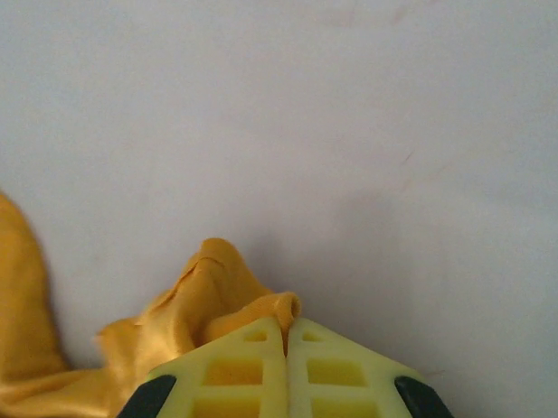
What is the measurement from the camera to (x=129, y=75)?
19.6cm

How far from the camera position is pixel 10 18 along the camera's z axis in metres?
0.214

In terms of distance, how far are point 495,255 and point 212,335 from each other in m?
0.126

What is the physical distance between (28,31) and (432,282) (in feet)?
0.871

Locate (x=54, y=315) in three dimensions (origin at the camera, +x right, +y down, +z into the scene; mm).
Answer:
(-130, 62, 205)

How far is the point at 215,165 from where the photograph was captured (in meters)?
0.184

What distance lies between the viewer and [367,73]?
16.8 cm

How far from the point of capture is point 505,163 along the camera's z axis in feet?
0.509

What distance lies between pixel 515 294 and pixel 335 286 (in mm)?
78

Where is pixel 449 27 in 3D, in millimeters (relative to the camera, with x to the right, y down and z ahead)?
(78, -83, 161)

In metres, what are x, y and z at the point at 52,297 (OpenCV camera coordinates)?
(-0.132, 0.052, 0.205)

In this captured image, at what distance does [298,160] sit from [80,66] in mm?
139

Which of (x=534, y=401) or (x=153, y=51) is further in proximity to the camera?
(x=153, y=51)

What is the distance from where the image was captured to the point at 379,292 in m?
0.166

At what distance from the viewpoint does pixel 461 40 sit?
16.0 cm

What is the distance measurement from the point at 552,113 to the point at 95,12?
0.239 m

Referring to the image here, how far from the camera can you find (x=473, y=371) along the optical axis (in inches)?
6.18

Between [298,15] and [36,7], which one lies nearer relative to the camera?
[298,15]

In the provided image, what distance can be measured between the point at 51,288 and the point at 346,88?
19.9 centimetres

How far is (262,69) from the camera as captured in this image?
0.589 feet
